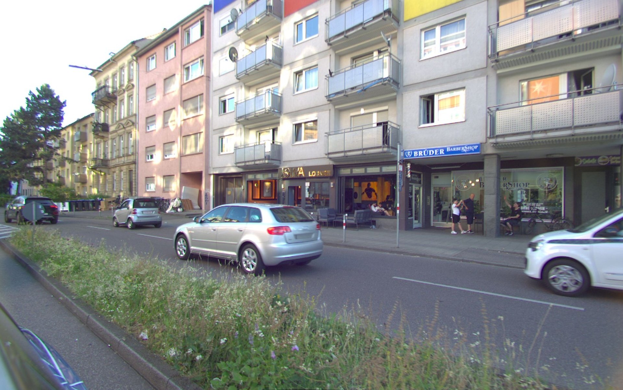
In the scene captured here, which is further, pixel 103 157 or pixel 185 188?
pixel 103 157

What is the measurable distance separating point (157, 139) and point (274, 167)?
1642cm

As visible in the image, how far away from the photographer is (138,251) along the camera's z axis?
9214 mm

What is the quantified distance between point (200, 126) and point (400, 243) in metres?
19.2

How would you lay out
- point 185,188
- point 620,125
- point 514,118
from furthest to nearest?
point 185,188, point 514,118, point 620,125

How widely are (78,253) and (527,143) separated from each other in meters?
13.5

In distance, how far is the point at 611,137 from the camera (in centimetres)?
992

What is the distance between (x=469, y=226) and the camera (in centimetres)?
1377

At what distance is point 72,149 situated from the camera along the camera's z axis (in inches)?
1923

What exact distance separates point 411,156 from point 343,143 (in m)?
3.31

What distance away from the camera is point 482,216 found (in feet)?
46.7

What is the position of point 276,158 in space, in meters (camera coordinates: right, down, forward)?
(-1.79, -2.05, 19.06)

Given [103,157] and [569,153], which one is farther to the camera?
[103,157]

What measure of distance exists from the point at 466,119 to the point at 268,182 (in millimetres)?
14021

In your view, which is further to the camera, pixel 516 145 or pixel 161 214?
pixel 161 214

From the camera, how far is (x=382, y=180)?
20.6 metres

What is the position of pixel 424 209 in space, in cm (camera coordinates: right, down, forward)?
(591, 74, 1622)

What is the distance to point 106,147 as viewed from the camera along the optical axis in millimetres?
39498

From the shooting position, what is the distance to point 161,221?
16.8 m

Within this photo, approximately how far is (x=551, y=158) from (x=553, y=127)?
3848mm

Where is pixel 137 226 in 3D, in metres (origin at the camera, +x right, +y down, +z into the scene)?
(-8.33, 1.56, 15.94)

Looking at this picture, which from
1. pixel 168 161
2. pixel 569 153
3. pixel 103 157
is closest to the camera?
pixel 569 153

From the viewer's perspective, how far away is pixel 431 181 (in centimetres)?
1677
